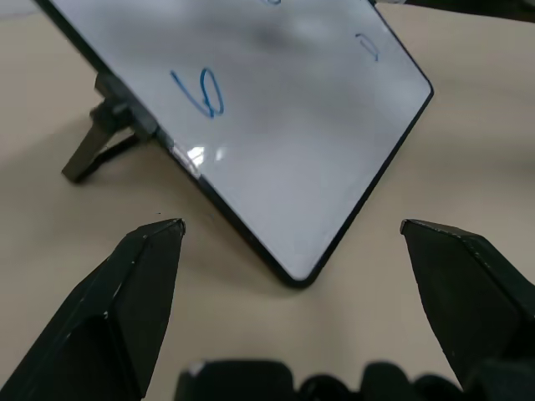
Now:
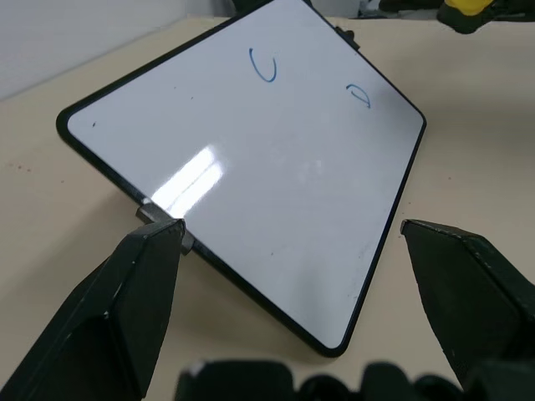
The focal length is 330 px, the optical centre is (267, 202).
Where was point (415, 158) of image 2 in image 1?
[416, 122]
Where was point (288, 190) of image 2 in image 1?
[276, 113]
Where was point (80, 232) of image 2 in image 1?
[51, 146]
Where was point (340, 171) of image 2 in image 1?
[335, 111]
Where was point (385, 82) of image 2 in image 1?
[397, 43]
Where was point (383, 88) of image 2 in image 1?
[393, 46]
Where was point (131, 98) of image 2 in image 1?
out of view
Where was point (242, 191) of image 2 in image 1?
[225, 100]
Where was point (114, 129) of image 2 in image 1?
out of view
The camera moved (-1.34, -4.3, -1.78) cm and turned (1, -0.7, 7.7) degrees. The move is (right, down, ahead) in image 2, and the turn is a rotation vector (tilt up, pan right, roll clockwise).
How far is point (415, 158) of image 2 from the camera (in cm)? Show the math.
Match in image 1: (416, 122)
Lens distortion: small
With the camera's turn undone = (416, 122) rotated by (-1, 0.7, -7.7) degrees = (408, 108)
Parallax in y = 108 − 158 = -50 px
Pixels from centre = 108 − 202 = -94 px
Depth = (focal length × move down − pixels from centre × move ahead) / parallax = (330 × (-4.3) − (-94) × (-1.78)) / (-50) = (-1419 − 167.32) / (-50) = -1586.32 / (-50) = 31.7 cm
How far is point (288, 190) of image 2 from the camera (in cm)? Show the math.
Match in image 1: (276, 113)
Lens distortion: small
With the camera's turn undone = (276, 113) rotated by (-1, 0.7, -7.7) degrees = (268, 118)
Parallax in y = 118 − 190 = -72 px
Pixels from centre = 118 − 202 = -84 px
Depth = (focal length × move down − pixels from centre × move ahead) / parallax = (330 × (-4.3) − (-84) × (-1.78)) / (-72) = (-1419 − 149.52) / (-72) = -1568.52 / (-72) = 21.8 cm
